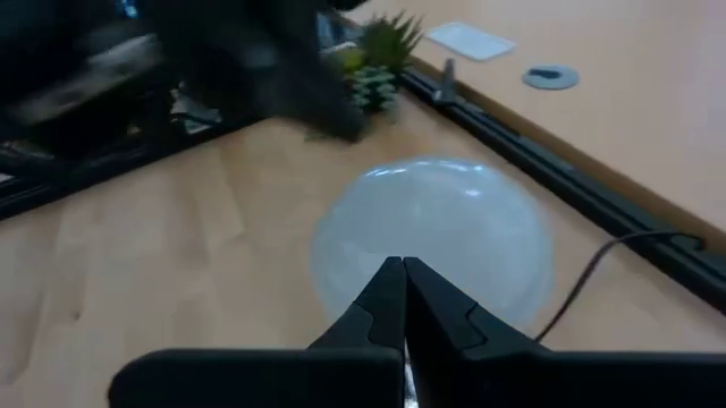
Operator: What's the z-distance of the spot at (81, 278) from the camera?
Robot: 400 millimetres
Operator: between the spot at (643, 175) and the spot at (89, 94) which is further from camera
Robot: the spot at (643, 175)
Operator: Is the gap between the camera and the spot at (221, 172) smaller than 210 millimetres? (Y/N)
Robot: N
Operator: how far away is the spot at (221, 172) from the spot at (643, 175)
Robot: 497 millimetres
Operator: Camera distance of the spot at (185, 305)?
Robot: 352 millimetres
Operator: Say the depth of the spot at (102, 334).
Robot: 342 millimetres
